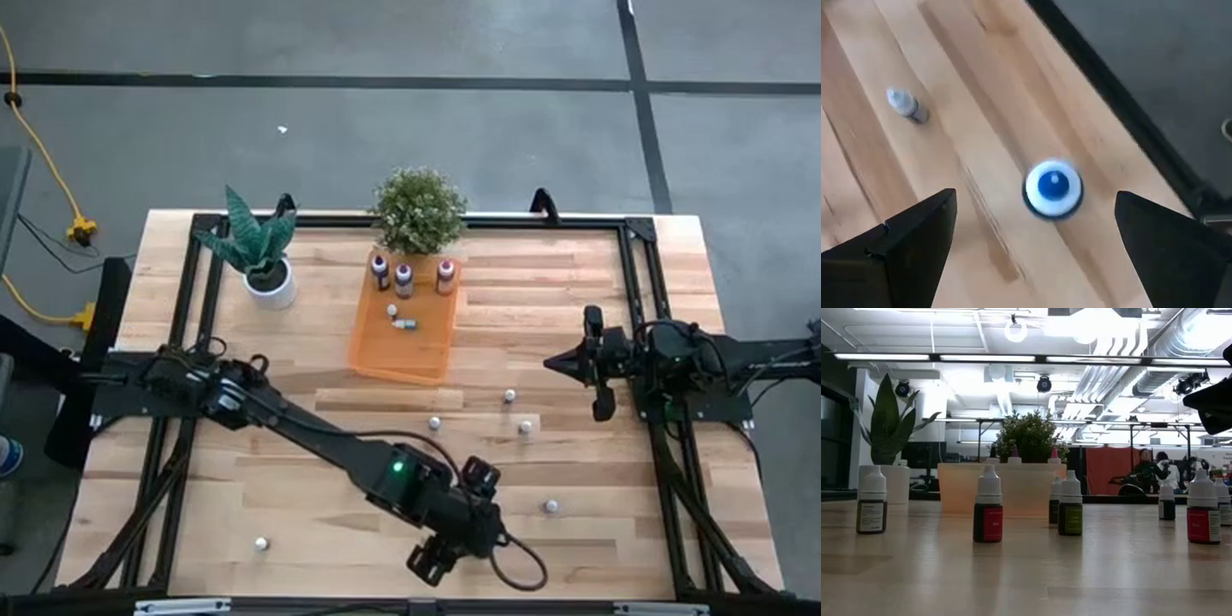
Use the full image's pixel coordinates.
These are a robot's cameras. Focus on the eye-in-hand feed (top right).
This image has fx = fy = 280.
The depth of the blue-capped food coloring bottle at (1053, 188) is 0.132 meters.
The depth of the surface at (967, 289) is 0.219 meters.
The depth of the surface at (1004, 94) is 0.252 meters.
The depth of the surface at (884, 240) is 0.063 meters.
